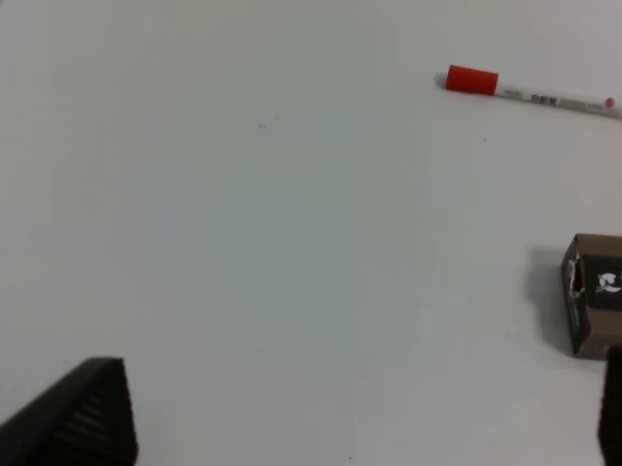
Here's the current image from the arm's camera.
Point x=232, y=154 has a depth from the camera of 18.9 inches.
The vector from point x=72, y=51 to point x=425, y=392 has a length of 14.5 inches.
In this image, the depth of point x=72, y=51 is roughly 21.2 inches.
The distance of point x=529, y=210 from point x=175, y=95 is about 10.5 inches.
